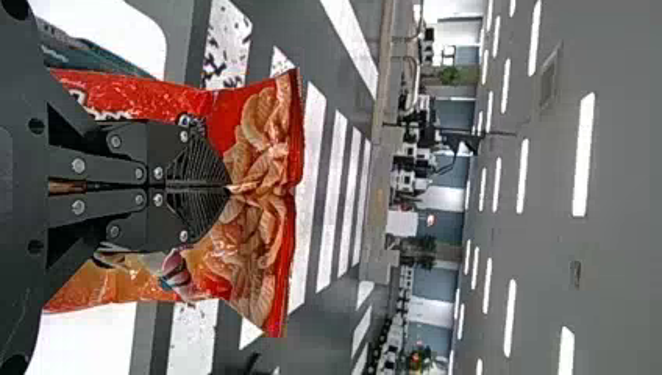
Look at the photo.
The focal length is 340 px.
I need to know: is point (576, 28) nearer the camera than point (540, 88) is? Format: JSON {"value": true}
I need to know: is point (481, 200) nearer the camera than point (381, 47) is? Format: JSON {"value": false}
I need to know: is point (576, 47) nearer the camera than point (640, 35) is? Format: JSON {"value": false}
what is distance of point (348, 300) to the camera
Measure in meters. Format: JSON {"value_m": 5.77}
